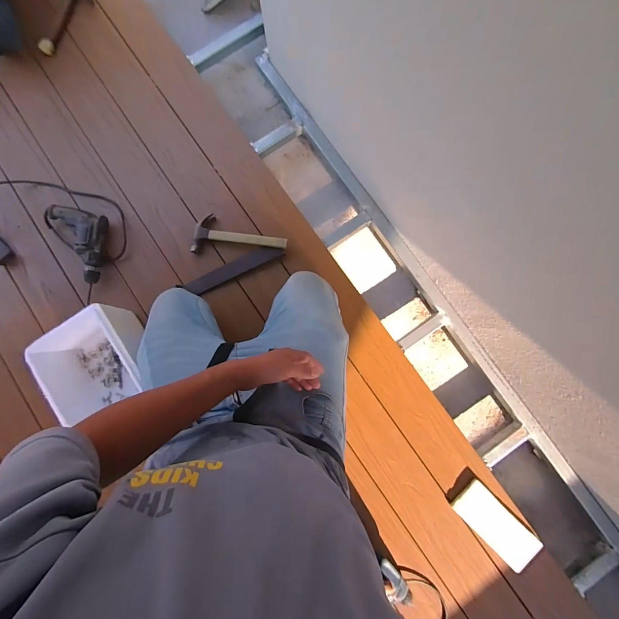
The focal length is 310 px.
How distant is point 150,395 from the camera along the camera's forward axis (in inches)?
16.03

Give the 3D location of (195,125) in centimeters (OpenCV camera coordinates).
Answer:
(-37.0, -59.8, 101.1)

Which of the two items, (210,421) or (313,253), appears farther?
(313,253)

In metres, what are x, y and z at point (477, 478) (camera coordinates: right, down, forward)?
(0.465, 0.466, 0.860)

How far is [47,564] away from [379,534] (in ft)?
2.908

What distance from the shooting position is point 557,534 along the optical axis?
0.942 m

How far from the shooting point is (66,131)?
1.014m

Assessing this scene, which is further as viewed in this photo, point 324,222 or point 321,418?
point 324,222

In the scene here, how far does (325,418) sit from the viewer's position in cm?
57.7

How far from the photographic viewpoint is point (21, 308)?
3.113 feet

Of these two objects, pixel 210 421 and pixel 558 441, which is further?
pixel 558 441

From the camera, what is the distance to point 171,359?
2.145ft

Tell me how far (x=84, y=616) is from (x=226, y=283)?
832mm

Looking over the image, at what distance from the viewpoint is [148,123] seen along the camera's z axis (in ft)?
3.342

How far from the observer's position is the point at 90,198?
98.2 cm

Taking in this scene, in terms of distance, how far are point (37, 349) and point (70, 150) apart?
25.70 inches

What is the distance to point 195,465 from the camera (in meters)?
0.309

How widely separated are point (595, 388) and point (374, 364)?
0.478 m

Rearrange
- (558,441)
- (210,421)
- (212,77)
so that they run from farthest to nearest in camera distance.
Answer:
(212,77) > (558,441) > (210,421)

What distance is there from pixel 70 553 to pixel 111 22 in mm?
1513

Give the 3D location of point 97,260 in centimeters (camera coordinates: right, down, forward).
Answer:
(-64.1, -15.0, 94.1)

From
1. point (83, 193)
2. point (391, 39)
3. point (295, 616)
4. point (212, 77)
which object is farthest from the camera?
point (212, 77)

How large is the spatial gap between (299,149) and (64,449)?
1.112 metres
